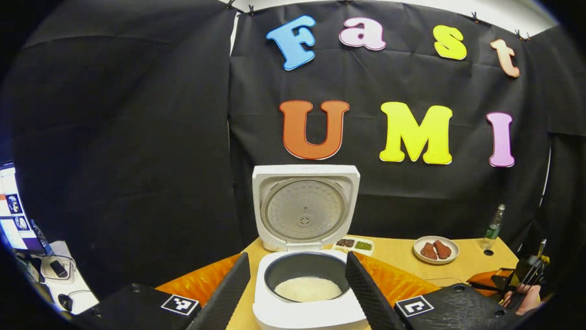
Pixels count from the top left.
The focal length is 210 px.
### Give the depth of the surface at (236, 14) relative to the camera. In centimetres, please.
84.7cm

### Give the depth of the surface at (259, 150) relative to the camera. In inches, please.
37.4in

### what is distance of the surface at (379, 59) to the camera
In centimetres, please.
74.2cm

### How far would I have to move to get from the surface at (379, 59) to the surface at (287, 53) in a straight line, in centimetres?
42.5cm

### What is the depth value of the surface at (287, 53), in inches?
33.6in

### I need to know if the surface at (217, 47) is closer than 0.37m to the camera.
no

